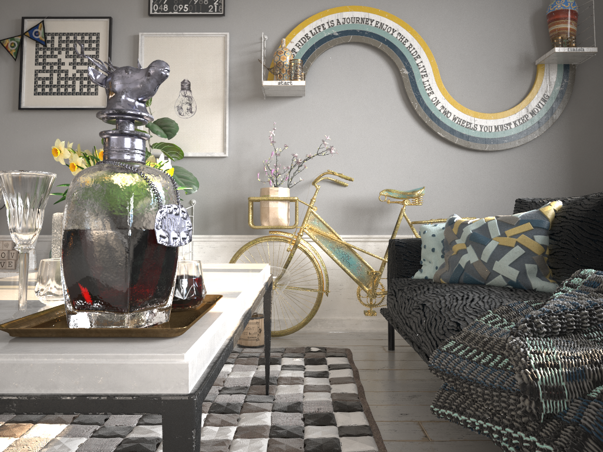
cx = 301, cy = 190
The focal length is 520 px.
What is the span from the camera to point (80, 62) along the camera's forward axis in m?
3.35

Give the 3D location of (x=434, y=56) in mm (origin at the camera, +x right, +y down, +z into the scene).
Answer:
(858, -863, 3365)

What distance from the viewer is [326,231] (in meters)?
3.09

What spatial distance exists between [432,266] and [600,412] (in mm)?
1679

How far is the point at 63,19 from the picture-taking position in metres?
3.36

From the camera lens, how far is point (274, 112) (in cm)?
334

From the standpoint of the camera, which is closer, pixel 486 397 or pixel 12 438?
pixel 486 397

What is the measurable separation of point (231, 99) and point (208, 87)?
0.16m

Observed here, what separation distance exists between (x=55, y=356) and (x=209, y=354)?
0.65 feet

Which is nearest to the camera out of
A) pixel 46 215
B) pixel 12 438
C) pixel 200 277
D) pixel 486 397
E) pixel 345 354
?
pixel 200 277

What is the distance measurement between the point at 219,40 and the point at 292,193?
1096 mm

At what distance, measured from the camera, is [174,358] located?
0.59 metres

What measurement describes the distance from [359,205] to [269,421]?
71.1 inches

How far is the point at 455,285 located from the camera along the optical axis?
2125mm

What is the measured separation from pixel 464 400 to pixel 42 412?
0.88 metres

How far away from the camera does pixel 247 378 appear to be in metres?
2.16

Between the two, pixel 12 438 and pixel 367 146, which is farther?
pixel 367 146

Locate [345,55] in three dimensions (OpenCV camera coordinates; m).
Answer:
(0.29, -0.87, 3.37)

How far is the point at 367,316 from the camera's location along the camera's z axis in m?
3.25

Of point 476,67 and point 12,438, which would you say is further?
point 476,67

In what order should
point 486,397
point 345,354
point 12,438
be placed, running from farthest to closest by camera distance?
point 345,354 → point 12,438 → point 486,397

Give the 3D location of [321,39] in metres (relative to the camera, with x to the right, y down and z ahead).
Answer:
(0.13, -0.97, 3.34)

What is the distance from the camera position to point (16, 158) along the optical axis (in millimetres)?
3327
